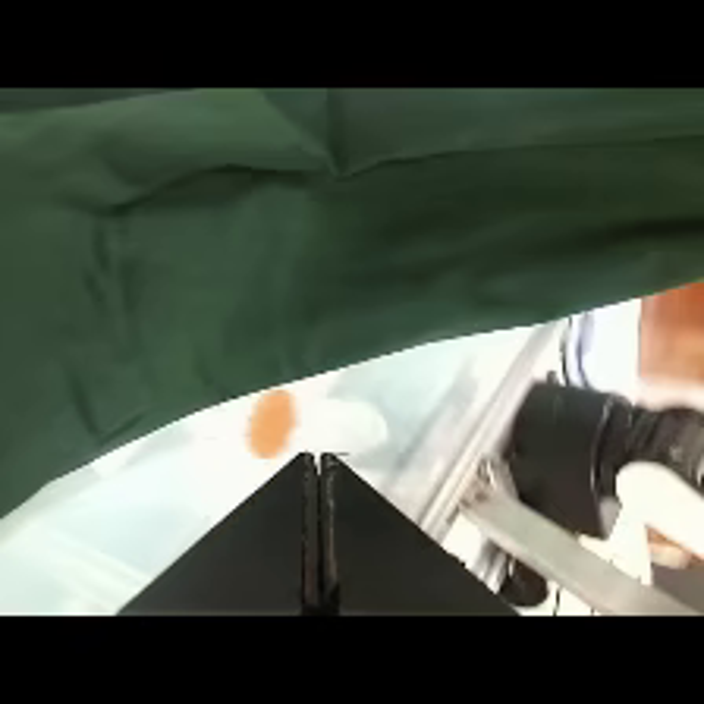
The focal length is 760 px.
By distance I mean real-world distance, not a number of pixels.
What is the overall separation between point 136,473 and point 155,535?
35 mm

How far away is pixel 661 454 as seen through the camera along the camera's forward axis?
56.9 centimetres

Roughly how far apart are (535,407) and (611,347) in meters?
0.230

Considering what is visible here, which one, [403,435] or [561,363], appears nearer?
[403,435]

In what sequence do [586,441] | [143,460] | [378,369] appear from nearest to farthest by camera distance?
1. [143,460]
2. [378,369]
3. [586,441]

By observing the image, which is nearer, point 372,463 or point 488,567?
point 372,463

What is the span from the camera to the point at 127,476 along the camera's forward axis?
335mm

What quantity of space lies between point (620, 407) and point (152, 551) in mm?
419

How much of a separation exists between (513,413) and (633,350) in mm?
324

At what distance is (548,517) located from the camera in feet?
2.086

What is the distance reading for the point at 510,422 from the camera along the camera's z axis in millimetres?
649

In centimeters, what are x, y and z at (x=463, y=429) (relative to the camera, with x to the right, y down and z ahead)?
(10.6, 5.1, 59.1)

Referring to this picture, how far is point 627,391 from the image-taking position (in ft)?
2.948

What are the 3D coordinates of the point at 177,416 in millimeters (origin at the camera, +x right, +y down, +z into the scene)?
(-70, 25, 351)

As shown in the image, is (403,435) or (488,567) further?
(488,567)

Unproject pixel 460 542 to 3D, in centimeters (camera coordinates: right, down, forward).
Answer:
(10.7, 14.4, 61.1)

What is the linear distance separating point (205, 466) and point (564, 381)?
467mm

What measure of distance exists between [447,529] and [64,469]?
357 millimetres

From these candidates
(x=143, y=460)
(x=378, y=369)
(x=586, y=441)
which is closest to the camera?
(x=143, y=460)

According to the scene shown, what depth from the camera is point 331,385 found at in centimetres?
44.3

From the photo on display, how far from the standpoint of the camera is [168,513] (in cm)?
35.8

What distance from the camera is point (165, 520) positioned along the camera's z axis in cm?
35.7

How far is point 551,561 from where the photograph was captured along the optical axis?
58.0 cm
